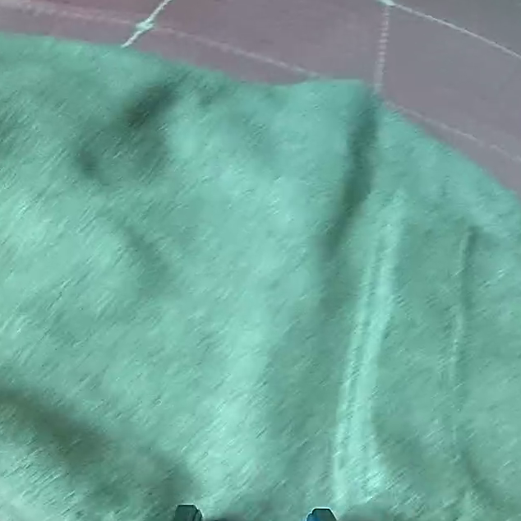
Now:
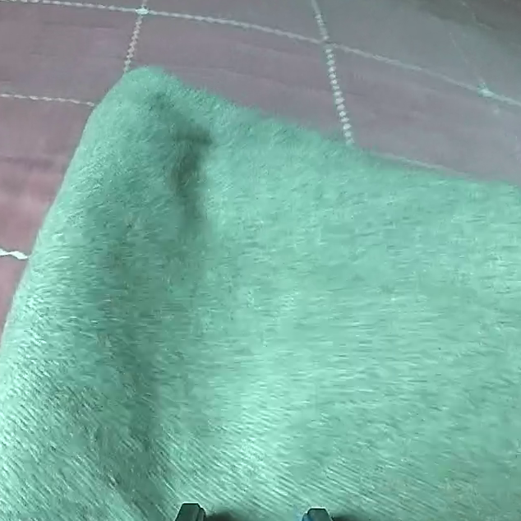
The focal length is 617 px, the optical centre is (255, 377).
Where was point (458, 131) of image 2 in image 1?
out of view
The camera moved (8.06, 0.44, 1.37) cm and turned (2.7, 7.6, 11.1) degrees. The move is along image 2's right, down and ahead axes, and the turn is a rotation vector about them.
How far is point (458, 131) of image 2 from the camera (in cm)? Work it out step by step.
Match in image 1: out of view, so can't triangulate
Estimated depth ~ 43.1 cm
